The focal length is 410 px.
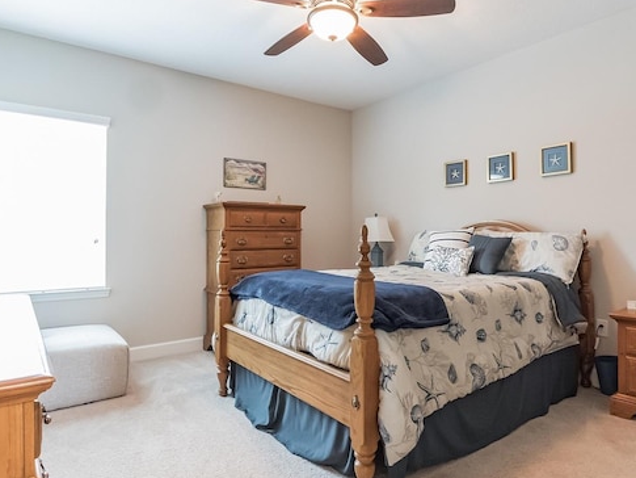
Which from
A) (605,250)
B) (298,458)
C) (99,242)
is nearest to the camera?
(298,458)

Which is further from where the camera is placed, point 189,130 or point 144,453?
point 189,130

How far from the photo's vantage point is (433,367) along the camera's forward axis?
1881 millimetres

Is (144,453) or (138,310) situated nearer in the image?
(144,453)

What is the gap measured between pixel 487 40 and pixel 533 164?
3.56 ft

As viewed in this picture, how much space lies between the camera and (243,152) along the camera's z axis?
443cm

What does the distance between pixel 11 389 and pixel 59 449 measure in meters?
1.92

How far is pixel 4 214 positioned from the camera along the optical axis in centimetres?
334

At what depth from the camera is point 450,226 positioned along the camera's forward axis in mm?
4008

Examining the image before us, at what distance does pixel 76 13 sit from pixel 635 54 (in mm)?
3955

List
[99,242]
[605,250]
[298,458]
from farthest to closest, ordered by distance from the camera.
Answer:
[99,242], [605,250], [298,458]

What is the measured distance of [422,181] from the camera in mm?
4314

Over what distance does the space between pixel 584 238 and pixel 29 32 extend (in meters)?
4.53

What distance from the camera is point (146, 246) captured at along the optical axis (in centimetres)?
390

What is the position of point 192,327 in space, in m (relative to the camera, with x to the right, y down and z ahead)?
(-1.23, 0.87, 4.15)

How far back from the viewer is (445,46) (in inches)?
132

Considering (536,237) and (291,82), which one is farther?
(291,82)

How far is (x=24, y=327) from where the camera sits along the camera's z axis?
1.29 m

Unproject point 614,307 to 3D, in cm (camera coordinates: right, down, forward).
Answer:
(217, 50, 289)

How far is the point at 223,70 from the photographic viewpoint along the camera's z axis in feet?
13.1

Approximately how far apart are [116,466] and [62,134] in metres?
2.72

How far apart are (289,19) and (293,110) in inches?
70.7

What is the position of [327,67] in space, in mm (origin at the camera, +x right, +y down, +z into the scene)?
(95, -1603, 3848)
